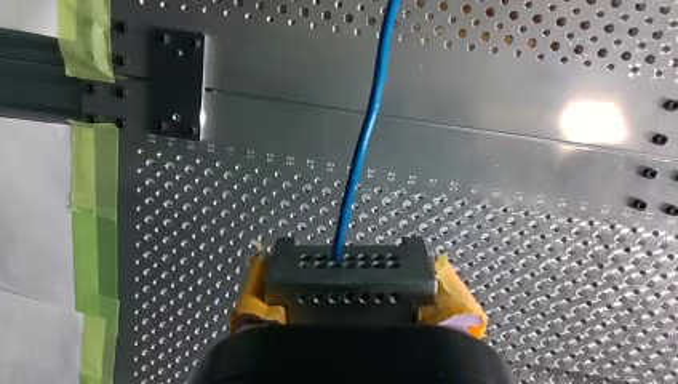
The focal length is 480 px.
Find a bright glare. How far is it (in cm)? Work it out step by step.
Location: (594, 122)
Edges: (560, 119), (625, 123)
Apparent span = sqrt((625 - 560)**2 + (123 - 119)**2) = 65 px
Real span ~ 5.6 cm
Depth = focal length * real span / apparent span = 480 * 5.6 / 65 = 41.4 cm
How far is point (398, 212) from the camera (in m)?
0.474
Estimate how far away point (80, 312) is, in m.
0.544
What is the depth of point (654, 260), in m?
0.456
